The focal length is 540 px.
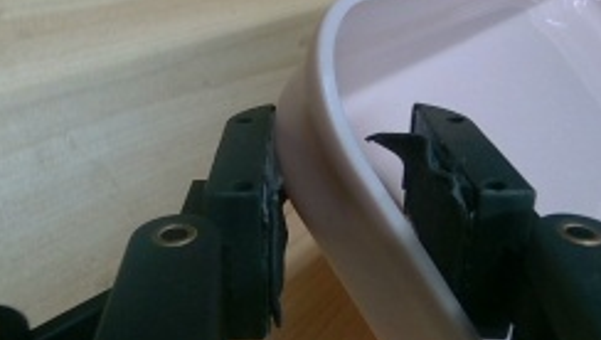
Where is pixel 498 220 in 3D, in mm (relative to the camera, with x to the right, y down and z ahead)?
(30, 8, 82)

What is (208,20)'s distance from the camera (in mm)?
236

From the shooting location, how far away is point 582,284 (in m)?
0.065

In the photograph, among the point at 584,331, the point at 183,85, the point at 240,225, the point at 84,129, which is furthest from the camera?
the point at 183,85

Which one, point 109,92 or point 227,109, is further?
point 227,109

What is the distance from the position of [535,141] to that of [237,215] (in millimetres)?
178

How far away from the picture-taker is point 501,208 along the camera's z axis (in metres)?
0.081

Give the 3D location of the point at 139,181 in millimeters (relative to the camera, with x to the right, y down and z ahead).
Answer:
(-57, 4, 190)

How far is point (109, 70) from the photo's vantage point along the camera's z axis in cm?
20.1

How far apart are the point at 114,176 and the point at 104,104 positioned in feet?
0.092

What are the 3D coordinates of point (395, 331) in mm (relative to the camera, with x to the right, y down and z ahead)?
(17, 30, 99)

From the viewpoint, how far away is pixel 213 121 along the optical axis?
216mm

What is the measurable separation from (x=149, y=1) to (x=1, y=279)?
4.94 inches

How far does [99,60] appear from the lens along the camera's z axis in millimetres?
200

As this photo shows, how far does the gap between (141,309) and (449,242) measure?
0.053 metres

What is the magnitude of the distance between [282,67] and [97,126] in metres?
0.092

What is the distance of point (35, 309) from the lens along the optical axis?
158 millimetres

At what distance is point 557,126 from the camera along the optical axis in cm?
23.4

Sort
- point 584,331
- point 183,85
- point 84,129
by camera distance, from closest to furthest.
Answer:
point 584,331 < point 84,129 < point 183,85

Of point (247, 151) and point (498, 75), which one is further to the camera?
point (498, 75)

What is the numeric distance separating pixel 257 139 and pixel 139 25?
0.140 meters

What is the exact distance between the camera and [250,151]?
0.311ft

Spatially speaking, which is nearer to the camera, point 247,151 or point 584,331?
point 584,331
